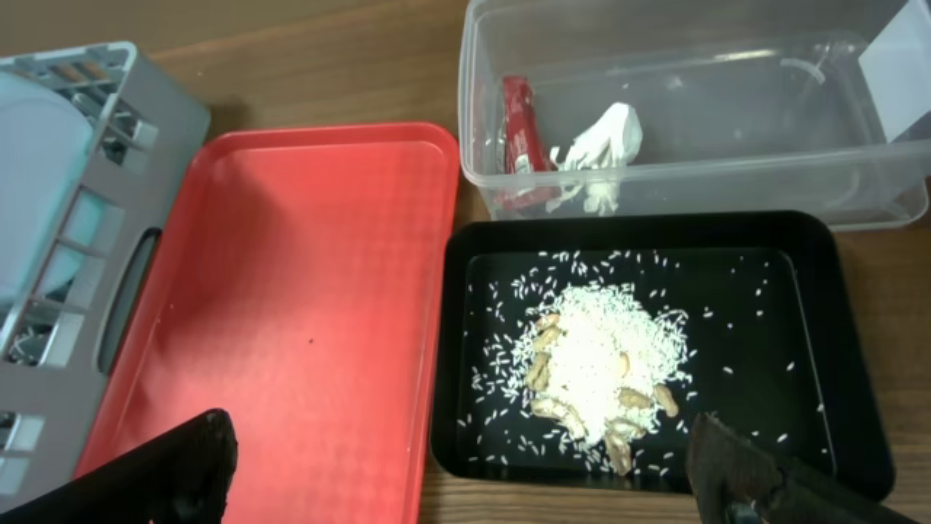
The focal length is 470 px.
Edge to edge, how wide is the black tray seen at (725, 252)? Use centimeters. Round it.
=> Around 19 centimeters, I'd say.
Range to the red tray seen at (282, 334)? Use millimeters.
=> I'd estimate 413 millimeters.
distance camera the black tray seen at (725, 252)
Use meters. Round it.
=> 0.36 meters from the camera.
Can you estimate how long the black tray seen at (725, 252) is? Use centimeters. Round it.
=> It's about 27 centimeters long.
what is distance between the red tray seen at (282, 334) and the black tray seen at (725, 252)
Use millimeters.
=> ~371 millimeters
